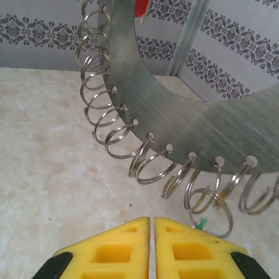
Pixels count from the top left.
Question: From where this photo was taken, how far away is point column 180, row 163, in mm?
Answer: ~95 mm

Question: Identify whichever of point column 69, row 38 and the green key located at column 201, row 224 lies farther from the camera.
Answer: point column 69, row 38

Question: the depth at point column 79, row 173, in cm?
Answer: ~38.6 cm

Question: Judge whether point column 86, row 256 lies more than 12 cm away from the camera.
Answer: no

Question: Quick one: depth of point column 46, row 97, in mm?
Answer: ~525 mm

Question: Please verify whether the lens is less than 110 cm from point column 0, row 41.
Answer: yes

